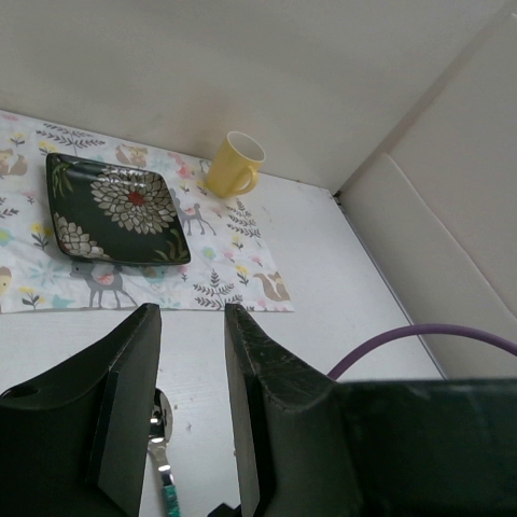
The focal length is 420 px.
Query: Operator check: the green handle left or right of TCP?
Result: Left.
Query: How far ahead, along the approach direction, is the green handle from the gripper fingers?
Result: 0.5 cm.
